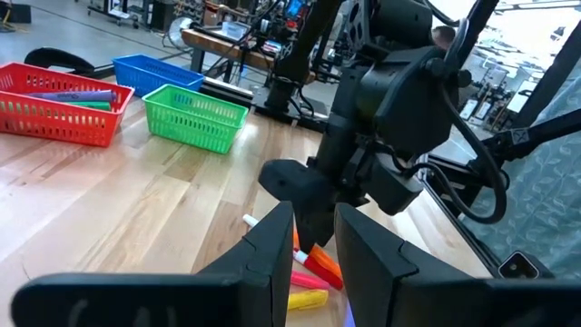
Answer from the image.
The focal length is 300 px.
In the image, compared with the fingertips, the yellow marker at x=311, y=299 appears lower.
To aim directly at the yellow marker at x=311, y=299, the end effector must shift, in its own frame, down.
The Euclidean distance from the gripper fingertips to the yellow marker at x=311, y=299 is 19.7 centimeters.
